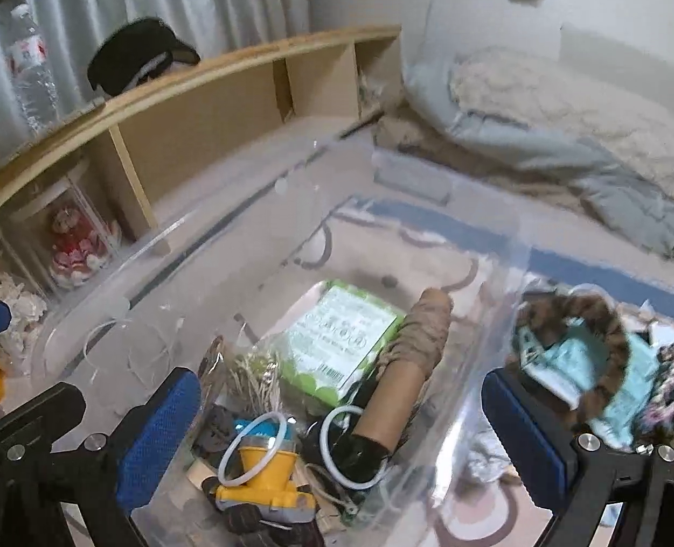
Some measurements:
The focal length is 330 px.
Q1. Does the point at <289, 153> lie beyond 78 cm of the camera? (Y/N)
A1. N.

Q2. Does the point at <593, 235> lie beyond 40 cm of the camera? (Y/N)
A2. Y.

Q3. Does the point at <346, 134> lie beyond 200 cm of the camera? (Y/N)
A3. N.

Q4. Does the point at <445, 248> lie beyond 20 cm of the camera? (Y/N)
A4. Y.

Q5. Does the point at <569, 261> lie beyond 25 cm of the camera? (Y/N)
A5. Y.

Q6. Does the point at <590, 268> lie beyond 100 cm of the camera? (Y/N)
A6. N.

